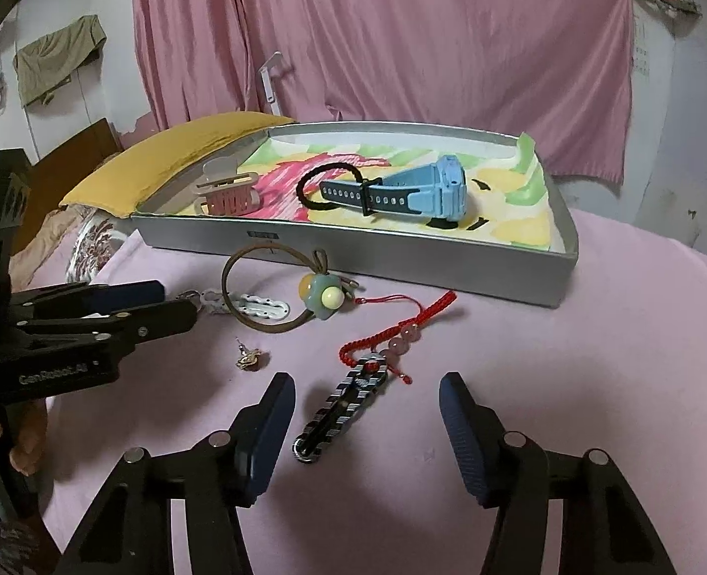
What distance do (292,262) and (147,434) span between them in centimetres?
13.7

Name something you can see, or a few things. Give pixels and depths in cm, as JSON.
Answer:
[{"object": "striped clip", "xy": [341, 408], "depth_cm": 12.2}]

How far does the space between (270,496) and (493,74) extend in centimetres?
128.3

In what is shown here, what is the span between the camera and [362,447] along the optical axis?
0.114 metres

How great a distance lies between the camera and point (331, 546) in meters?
0.084

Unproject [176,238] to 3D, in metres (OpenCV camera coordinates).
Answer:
(-0.147, -0.041, 0.222)

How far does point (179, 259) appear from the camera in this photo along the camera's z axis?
0.226 meters

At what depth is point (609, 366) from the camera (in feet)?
0.389

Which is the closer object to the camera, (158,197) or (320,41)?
(158,197)

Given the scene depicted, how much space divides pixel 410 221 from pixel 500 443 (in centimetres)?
17.2

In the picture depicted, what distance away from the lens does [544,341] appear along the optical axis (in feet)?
0.452

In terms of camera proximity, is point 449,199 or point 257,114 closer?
point 449,199

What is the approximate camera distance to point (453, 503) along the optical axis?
0.091 metres

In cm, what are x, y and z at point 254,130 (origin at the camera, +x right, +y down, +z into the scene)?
(-26.8, -42.3, 71.8)

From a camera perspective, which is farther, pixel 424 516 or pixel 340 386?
pixel 340 386

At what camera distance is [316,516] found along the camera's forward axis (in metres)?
0.094

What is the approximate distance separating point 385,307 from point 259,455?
110 millimetres

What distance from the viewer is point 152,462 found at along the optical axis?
2.37 inches
